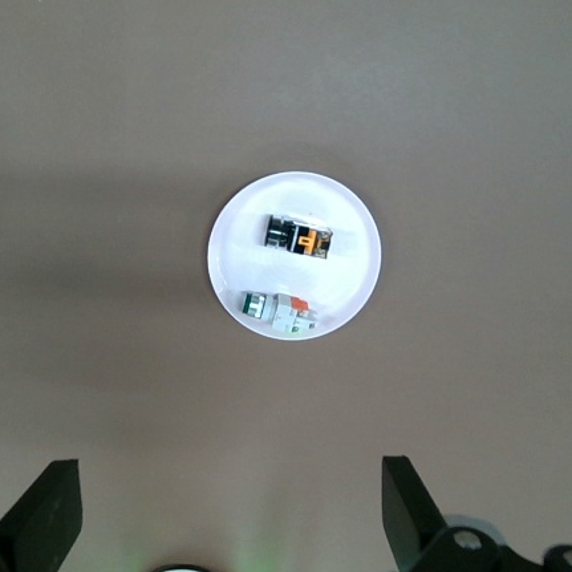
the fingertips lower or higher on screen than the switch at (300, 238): lower
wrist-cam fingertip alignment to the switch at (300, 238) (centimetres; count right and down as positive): [5, -6]
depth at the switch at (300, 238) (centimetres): 53
